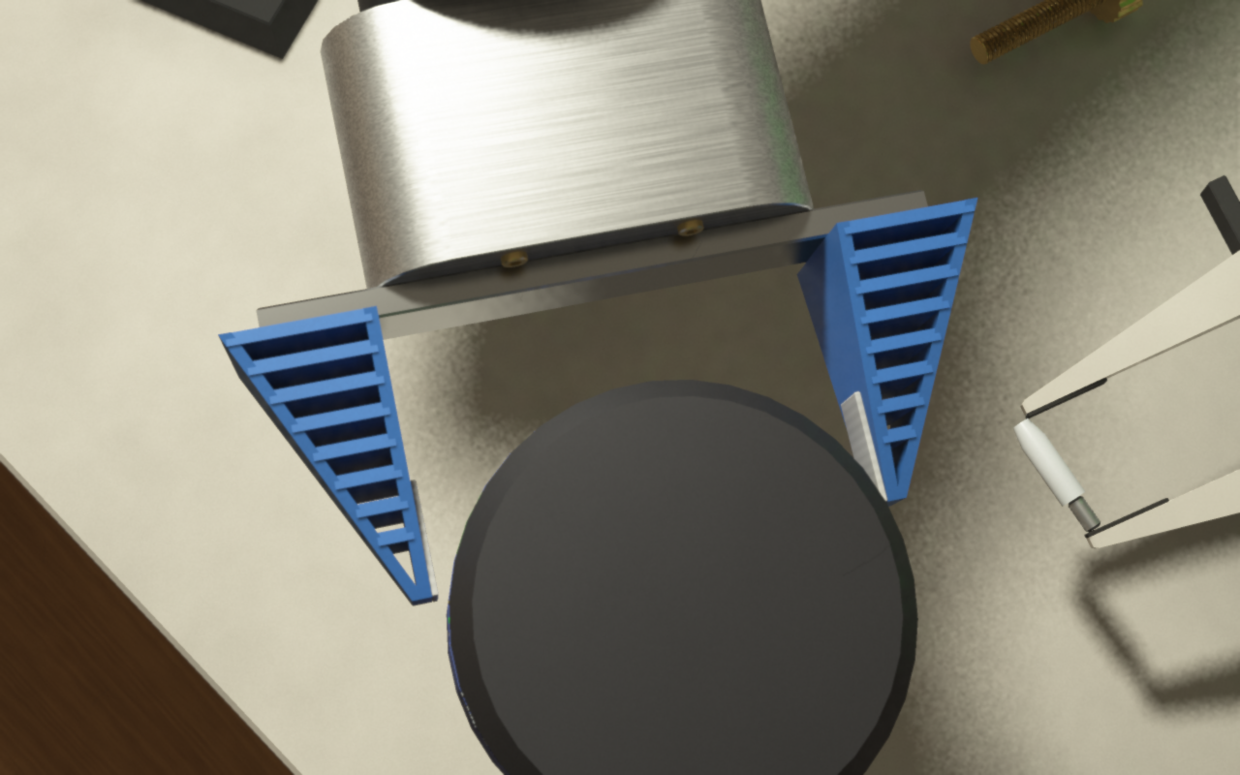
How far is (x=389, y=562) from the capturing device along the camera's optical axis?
0.976 feet

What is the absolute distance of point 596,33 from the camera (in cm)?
31.4

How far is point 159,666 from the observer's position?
1324 mm

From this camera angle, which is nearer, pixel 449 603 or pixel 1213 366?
pixel 449 603

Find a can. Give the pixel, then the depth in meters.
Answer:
(681, 594), 0.292 meters

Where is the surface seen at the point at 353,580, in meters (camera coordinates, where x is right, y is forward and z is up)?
(-0.096, 0.593, -0.069)

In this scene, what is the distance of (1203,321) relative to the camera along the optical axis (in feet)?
1.659

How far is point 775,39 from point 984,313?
14.1 centimetres

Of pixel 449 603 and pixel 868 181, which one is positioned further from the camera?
pixel 868 181

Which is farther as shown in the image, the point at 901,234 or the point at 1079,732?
the point at 1079,732

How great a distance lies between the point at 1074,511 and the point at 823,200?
184 mm

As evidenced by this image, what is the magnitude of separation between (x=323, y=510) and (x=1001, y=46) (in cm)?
31.6

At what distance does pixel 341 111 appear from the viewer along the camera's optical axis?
0.315 metres

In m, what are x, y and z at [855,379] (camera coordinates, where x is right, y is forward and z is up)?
(0.045, 0.318, 0.002)

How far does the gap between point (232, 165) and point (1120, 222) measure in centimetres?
34.7

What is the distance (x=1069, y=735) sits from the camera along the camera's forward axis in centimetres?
57.3

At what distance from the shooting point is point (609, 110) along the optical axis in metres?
0.311

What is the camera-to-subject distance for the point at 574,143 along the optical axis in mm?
308
